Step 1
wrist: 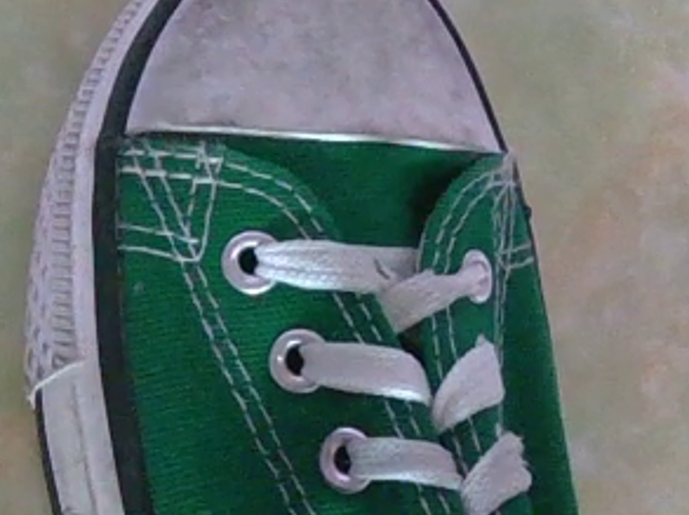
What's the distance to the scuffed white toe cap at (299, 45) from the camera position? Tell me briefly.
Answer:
Depth: 16 centimeters.
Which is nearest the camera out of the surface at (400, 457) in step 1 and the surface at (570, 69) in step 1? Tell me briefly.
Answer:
The surface at (400, 457) in step 1 sits closer.
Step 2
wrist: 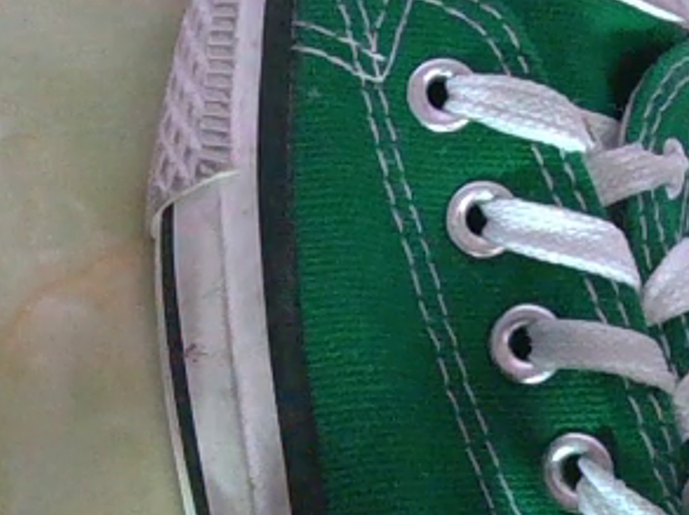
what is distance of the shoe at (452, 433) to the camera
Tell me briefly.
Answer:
Maybe 11 centimeters.
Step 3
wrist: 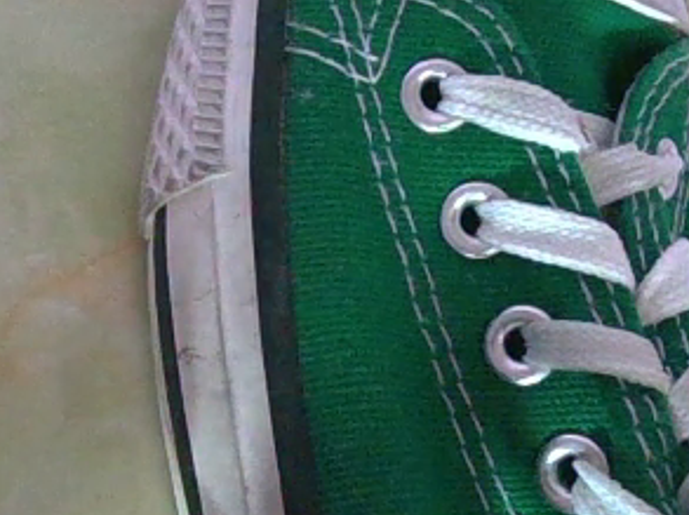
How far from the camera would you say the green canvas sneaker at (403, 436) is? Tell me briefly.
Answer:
It's roughly 11 centimeters from the lens.
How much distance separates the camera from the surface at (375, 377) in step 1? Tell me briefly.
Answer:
Somewhere near 14 centimeters.
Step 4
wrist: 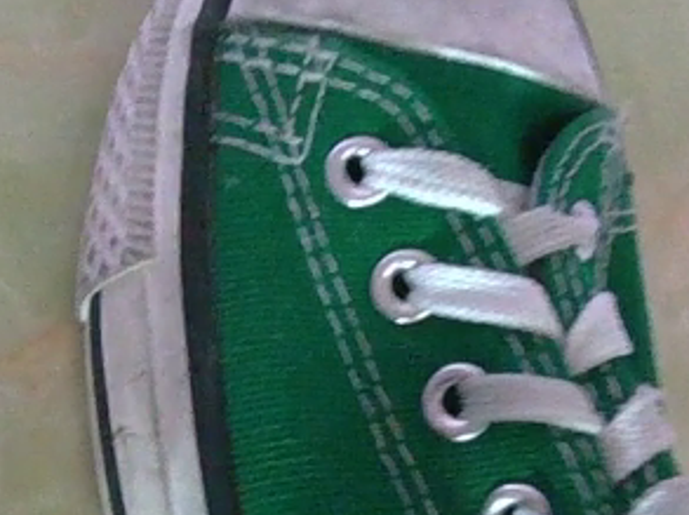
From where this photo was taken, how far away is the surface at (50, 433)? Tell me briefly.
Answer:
About 13 centimeters.
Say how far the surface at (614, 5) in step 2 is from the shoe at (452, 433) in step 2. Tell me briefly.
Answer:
Looks like 7 centimeters.
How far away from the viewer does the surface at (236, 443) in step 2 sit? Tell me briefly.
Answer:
Roughly 11 centimeters from the viewpoint.
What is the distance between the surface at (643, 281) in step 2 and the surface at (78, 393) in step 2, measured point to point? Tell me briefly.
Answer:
About 7 centimeters apart.
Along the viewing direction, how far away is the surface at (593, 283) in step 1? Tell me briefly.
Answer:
About 23 centimeters from the camera.
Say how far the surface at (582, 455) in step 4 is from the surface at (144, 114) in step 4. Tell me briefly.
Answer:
Just about 7 centimeters.
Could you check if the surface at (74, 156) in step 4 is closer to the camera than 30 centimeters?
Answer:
yes
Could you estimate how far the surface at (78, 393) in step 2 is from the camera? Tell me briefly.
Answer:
The depth is 12 centimeters.
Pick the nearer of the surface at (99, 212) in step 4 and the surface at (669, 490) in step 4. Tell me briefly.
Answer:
It's the surface at (669, 490) in step 4.
